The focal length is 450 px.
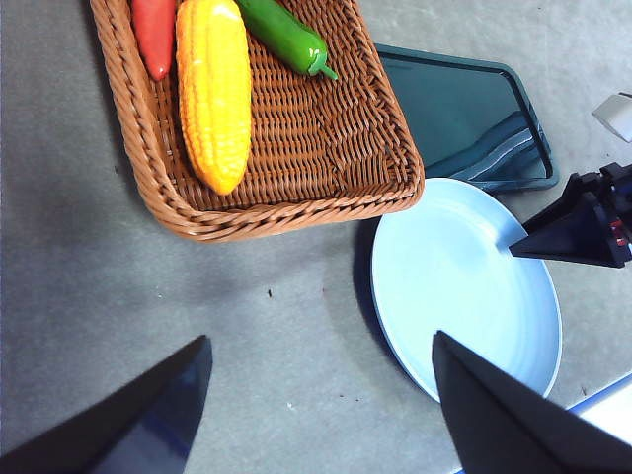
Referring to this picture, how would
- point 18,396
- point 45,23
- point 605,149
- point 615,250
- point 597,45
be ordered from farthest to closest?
point 597,45 → point 605,149 → point 615,250 → point 45,23 → point 18,396

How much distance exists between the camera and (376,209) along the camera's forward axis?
295 millimetres

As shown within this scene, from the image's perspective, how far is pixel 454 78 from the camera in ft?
1.631

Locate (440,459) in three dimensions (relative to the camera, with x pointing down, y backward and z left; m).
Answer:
(0.160, -0.324, -0.084)

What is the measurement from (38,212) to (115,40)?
0.348 ft

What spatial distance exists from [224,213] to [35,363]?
0.124 meters

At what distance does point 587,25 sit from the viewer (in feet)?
2.426

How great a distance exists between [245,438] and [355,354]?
0.096 metres

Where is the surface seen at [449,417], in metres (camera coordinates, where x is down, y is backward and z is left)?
(0.043, -0.108, -0.030)

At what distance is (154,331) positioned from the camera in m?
0.264

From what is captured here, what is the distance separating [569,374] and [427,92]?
0.307m

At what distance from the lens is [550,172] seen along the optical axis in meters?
0.517

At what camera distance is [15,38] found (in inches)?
11.23

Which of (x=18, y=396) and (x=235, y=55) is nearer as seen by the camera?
(x=18, y=396)

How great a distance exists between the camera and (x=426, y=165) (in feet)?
1.390

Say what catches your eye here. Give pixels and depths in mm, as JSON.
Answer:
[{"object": "green pepper", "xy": [283, 34], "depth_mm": 341}, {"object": "basket", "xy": [326, 168], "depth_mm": 353}, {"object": "carrot", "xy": [154, 34], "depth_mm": 290}, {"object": "table", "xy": [119, 297], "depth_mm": 262}]

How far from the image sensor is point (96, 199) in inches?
10.81

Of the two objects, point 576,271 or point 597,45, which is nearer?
point 576,271
